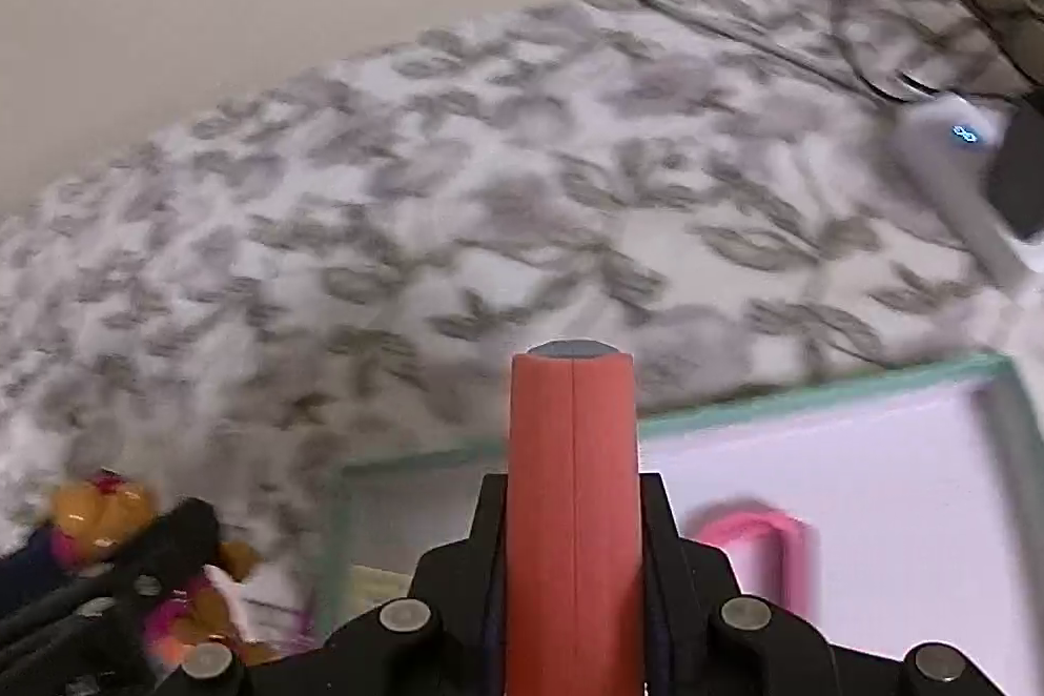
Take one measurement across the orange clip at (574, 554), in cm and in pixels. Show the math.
True span: about 2.1 cm
Edges: (506, 555), (644, 553)
Span in pixels = sqrt((644 - 506)^2 + (555 - 553)^2) = 138 px
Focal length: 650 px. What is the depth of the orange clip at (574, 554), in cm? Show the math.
Distance from the camera = focal length * true span / span in pixels = 650 * 2.1 / 138 = 9.9 cm
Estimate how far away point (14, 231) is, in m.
0.52
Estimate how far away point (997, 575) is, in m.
0.20
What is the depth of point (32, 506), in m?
0.33
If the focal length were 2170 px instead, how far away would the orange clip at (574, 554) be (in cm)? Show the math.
Distance from the camera = focal length * true span / span in pixels = 2170 * 2.1 / 138 = 33.0 cm
